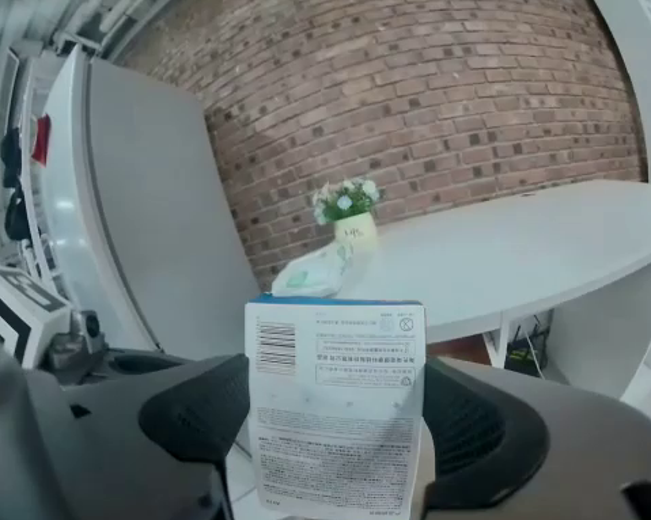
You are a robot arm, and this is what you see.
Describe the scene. A gripper holds a box covered in printed text in front of a white table with a curved look from the wide lens. A pot of flowers and a plastic packet sit on the table, with a brick wall behind. A large pale grey appliance or cabinet stands on the left.
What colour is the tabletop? White
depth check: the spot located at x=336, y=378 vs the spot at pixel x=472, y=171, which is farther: The spot at pixel x=472, y=171
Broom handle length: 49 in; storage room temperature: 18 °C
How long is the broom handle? 49 in
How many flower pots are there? One
